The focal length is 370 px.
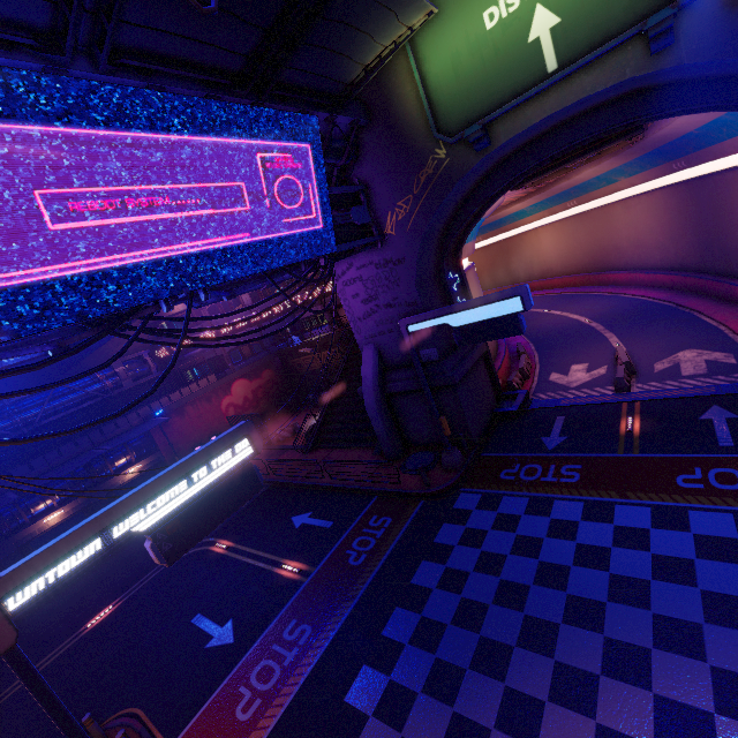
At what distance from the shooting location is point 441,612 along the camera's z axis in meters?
10.7

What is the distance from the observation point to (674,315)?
24.5 metres

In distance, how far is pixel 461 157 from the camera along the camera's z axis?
45.0ft

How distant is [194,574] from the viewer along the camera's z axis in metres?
17.2

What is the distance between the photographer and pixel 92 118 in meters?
7.34

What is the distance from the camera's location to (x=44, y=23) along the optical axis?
6.58m

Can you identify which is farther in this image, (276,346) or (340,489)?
(276,346)

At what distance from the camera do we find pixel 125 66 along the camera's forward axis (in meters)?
7.86

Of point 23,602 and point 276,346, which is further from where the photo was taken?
point 276,346

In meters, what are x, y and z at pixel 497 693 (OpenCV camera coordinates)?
(2.90, 7.33, 8.34)

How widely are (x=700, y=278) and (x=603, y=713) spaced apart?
28547mm

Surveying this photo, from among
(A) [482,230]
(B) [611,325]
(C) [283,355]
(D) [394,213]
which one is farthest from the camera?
(A) [482,230]

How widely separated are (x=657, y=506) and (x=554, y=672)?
6.15m

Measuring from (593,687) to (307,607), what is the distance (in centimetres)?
865

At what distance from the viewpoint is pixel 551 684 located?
8117 mm

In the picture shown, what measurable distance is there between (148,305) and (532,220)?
150 ft

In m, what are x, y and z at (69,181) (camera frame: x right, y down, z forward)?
(-5.83, -3.65, 7.19)

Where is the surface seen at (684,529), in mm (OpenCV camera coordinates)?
(8801, 4489, 10297)

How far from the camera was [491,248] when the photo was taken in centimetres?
5244

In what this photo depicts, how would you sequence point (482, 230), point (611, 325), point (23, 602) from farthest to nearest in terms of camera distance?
1. point (482, 230)
2. point (611, 325)
3. point (23, 602)

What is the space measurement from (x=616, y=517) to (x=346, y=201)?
1521cm

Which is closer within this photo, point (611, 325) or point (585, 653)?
point (585, 653)

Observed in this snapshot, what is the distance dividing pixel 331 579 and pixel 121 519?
8.96m
